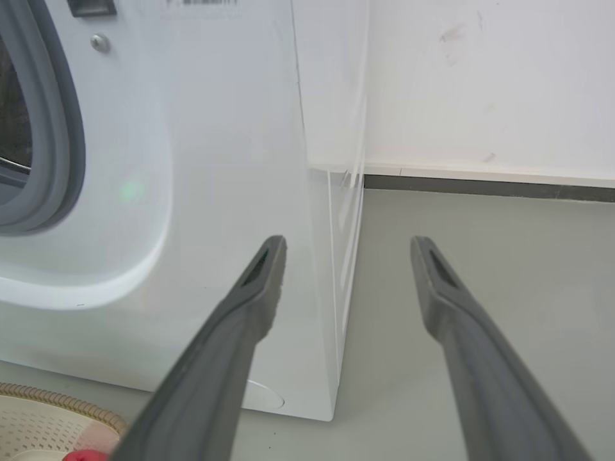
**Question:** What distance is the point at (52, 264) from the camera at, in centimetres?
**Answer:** Roughly 31.8 cm.

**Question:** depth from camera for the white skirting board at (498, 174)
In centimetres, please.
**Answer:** Roughly 72.0 cm.

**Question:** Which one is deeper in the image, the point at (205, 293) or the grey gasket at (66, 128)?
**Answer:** The point at (205, 293).

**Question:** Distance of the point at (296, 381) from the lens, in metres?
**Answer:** Roughly 0.339 m.

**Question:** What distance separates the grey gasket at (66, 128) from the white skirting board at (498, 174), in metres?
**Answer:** Roughly 0.802 m.

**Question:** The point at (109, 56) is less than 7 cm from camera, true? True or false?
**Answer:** False.

